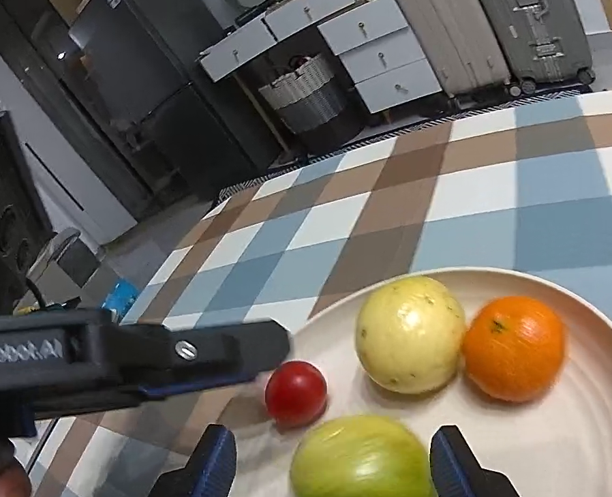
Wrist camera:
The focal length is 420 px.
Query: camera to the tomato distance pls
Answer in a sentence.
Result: The estimated depth of the tomato from the camera is 188 mm.
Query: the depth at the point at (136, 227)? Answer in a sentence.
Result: Looking through the camera, the point at (136, 227) is about 3355 mm away.
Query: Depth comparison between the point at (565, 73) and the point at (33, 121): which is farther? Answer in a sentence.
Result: Measured from the camera, the farther of the point at (565, 73) and the point at (33, 121) is the point at (33, 121).
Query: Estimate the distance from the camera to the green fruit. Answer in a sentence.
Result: Along the camera's viewing axis, the green fruit is 116 mm out.
